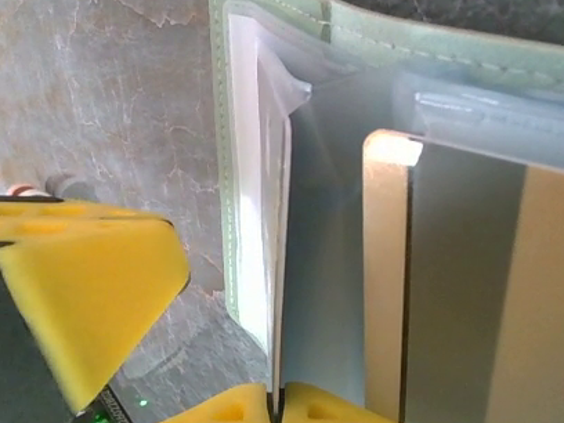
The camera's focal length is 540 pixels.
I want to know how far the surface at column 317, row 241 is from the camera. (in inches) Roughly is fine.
4
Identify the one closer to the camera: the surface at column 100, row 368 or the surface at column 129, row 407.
surface at column 100, row 368
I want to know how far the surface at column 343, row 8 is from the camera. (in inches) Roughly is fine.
4
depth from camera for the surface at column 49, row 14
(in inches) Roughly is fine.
9
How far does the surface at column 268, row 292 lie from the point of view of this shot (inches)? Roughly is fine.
6
